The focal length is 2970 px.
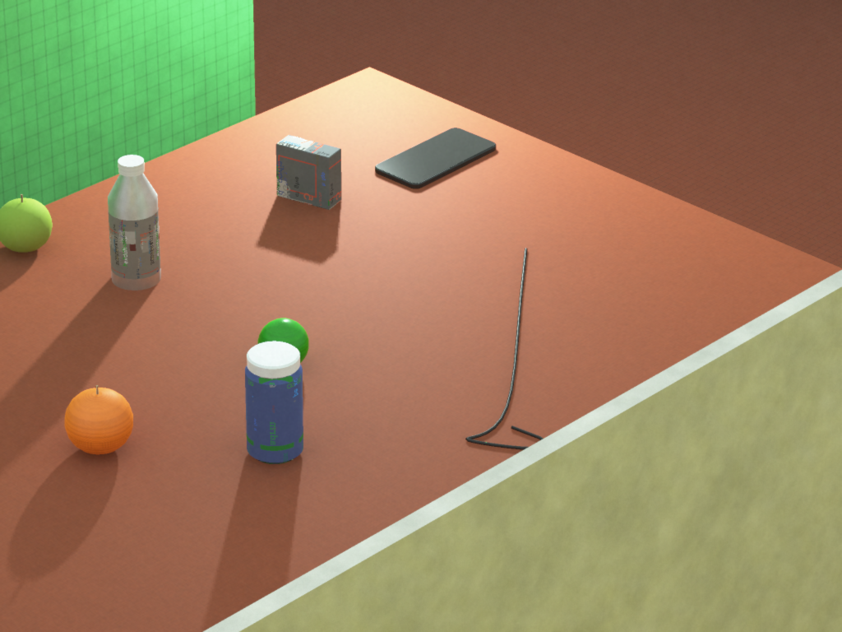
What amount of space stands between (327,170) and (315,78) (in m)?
1.81

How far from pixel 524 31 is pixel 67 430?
2603mm

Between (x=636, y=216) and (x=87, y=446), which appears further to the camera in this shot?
(x=636, y=216)

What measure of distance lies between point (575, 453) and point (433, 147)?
1262 millimetres

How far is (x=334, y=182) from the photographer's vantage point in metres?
3.64

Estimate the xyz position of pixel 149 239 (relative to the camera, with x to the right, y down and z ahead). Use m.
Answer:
(-0.316, -0.088, 3.444)

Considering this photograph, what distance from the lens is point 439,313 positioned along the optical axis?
11.250 ft

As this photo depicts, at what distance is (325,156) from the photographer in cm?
361.3

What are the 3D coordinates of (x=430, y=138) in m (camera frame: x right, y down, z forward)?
(0.012, -0.227, 3.802)

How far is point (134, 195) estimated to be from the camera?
3.42 m

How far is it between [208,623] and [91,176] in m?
1.27

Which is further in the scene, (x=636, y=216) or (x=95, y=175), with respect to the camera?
(x=95, y=175)

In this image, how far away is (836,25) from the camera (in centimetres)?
563.3

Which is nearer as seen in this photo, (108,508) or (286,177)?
(108,508)

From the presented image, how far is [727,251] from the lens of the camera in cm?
356.4

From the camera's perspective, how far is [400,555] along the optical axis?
7.979ft

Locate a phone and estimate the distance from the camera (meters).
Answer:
[435, 158], 3.753 meters

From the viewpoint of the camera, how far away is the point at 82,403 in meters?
3.13
